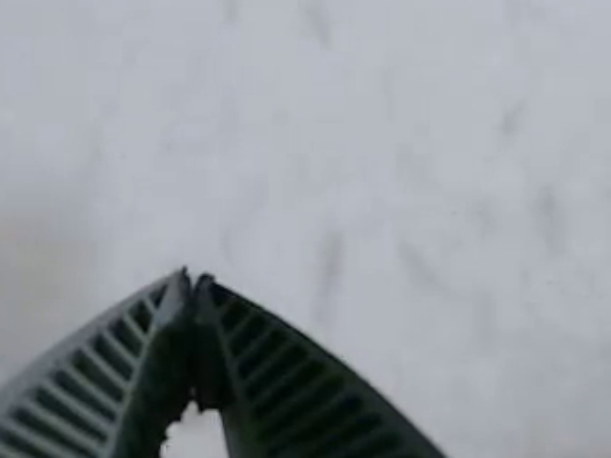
(1) Could you tell me how far apart the spot at (413, 294) and the spot at (272, 187) really are?
Solution: The distance is about 3.4 centimeters.
(2) I'd like the distance from the camera to the spot at (272, 187).
Solution: I'd estimate 15.8 centimeters.
(3) the depth at the spot at (507, 347)?
Solution: Estimated at 16.4 centimeters.
(4) What's the camera's distance to the spot at (44, 329)?
Solution: Somewhere near 14.7 centimeters.
(5) What's the distance to the spot at (8, 50) from the camera position?
Solution: Around 15.1 centimeters.
(6) what is distance of the spot at (413, 294) to the camera
Solution: About 16.1 centimeters from the camera.
